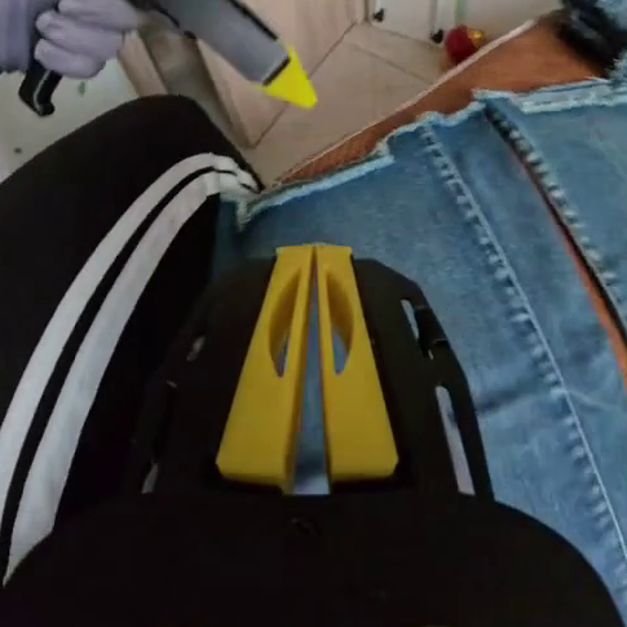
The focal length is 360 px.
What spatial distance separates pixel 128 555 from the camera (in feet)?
0.151

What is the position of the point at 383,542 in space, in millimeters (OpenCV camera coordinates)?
(10, 35, 49)

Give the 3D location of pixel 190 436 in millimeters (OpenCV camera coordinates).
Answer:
(-24, 25, 69)

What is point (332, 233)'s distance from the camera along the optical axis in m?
0.310

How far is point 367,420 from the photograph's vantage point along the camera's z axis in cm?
7.2

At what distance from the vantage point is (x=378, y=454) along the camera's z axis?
6.7 centimetres

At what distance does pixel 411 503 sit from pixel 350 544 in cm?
1.2

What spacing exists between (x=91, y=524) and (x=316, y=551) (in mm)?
36

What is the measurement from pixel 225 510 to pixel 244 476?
0.45 inches

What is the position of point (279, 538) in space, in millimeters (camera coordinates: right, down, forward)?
(-5, 34, 50)

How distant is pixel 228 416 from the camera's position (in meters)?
0.072

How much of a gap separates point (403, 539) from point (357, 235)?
276mm

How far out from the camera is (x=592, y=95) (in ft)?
0.994

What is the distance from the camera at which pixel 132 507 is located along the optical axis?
2.04 inches

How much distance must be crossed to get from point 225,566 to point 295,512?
0.045 ft

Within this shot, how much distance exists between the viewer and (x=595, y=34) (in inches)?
11.00

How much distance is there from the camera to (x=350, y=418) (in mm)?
73
